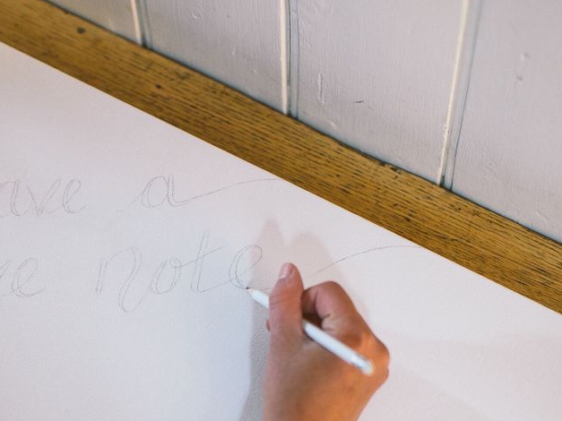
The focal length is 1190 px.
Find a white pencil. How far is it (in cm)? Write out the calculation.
Position in the image: (324, 339)
Edge pixels: (246, 288), (372, 371)
Apparent size = sqrt((372 - 246)**2 + (371 - 288)**2) = 151 px
Physical size ~ 11.3 cm
Depth = focal length * physical size / apparent size = 1190 * 11.3 / 151 = 89.1 cm
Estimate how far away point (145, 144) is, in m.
1.031
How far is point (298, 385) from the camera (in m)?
0.899
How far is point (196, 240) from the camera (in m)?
0.993
